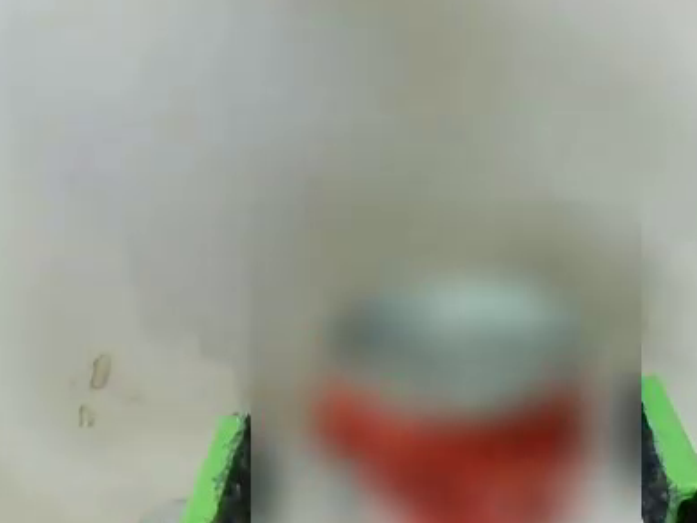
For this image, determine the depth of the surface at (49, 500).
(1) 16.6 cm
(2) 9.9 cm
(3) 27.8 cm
(1)

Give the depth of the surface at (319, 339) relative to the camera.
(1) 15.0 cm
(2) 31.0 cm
(1)

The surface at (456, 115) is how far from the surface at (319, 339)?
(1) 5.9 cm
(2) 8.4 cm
(1)

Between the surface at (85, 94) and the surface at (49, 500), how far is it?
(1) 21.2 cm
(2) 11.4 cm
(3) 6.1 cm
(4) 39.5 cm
(2)

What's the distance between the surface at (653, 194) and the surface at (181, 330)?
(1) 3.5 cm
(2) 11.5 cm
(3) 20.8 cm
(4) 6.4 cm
(2)

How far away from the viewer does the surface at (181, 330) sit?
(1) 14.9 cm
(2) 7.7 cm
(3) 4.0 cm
(1)

